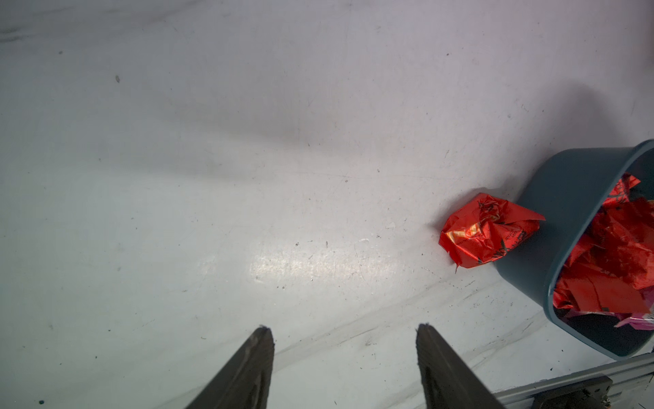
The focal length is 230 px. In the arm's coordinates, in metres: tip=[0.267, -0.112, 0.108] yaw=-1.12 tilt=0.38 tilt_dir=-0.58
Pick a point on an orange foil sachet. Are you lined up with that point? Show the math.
Orange foil sachet: pixel (491, 225)
Going straight down, the gripper lands at: (294, 239)
Error right in the image: about 0.166 m
Error up in the image: about 0.003 m
Image right, in the arm's axes = (cos(yaw), sin(yaw)) = (cos(-1.12), sin(-1.12)) = (0.436, -0.900)
Image up, in the arm's axes = (-sin(yaw), cos(yaw)) = (0.900, 0.436)
Move = error right * image right + error up * image up = 0.166 * (0.436, -0.900) + 0.003 * (0.900, 0.436) = (0.075, -0.148) m
Target = tip + move = (0.267, -0.112) + (0.075, -0.148) = (0.342, -0.260) m
Length of the move = sqrt(0.075^2 + (-0.148)^2) = 0.166 m
Lined up (within 0.02 m)? 0.166 >= 0.02, so no
